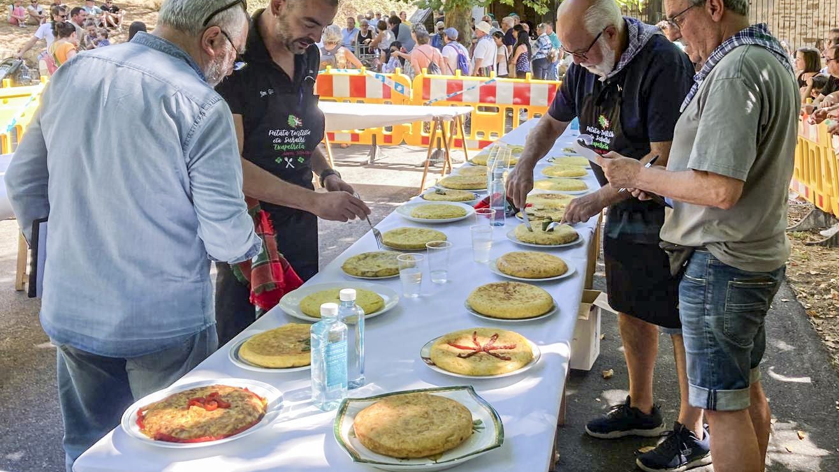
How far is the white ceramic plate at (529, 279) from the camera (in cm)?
275.4
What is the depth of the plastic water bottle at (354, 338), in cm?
191.2
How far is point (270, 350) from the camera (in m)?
2.012
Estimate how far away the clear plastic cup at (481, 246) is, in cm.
299.0
